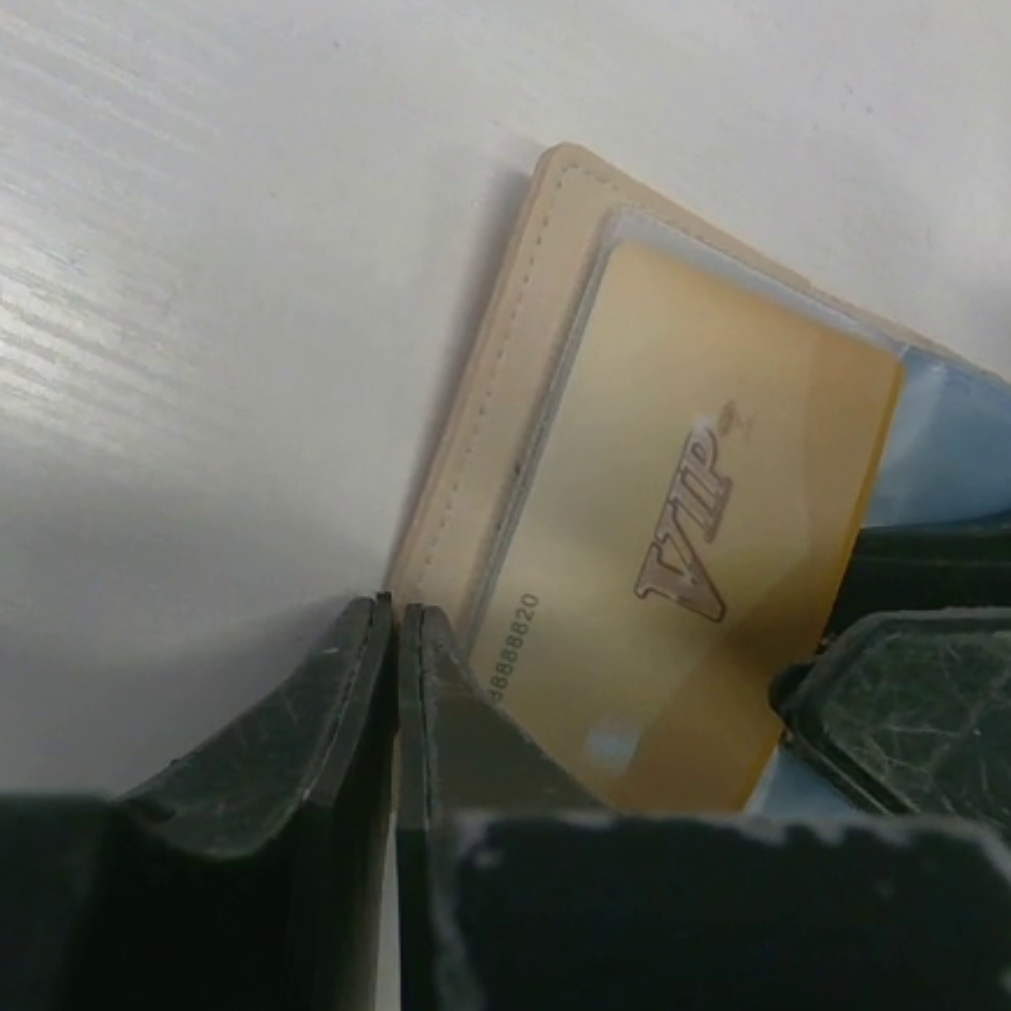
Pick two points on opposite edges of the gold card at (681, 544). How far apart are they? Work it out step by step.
Physical span ≈ 5.6 cm
Edges: (527, 487), (833, 600)
Apparent span = sqrt((833 - 527)^2 + (600 - 487)^2) = 326 px
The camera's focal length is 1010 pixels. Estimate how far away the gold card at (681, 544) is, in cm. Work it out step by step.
Depth = focal length * physical span / apparent span = 1010 * 5.6 / 326 = 17.3 cm
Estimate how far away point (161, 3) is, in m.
0.13
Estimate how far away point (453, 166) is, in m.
0.16
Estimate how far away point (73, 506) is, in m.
0.13
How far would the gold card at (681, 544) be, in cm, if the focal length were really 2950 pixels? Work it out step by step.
Depth = focal length * physical span / apparent span = 2950 * 5.6 / 326 = 50.7 cm
